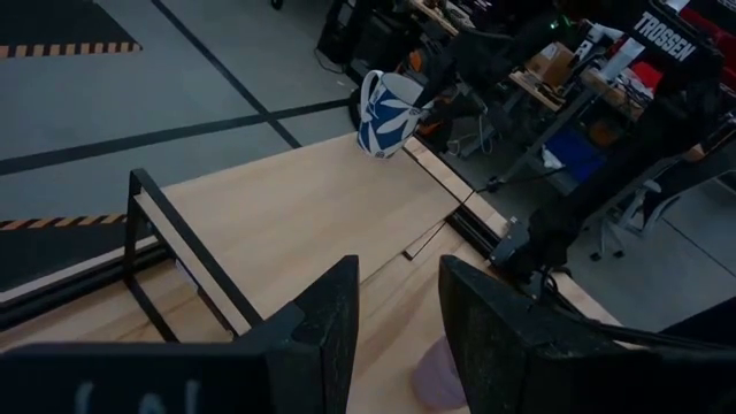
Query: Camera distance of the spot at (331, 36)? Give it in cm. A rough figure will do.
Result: Its depth is about 300 centimetres.
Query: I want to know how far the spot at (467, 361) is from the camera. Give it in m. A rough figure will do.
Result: Approximately 0.08 metres.
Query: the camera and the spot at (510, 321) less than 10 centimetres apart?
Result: yes
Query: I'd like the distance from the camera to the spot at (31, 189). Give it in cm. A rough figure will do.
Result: Around 130 centimetres.
